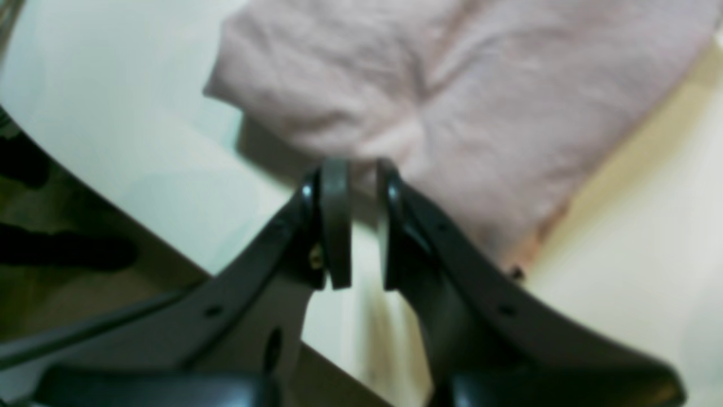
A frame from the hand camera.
range to point x=624, y=262 ... 16.3 centimetres
point x=208, y=119 behind point x=457, y=274 (depth) ... 11.9 centimetres
camera range to point x=649, y=174 ... 16.5 centimetres
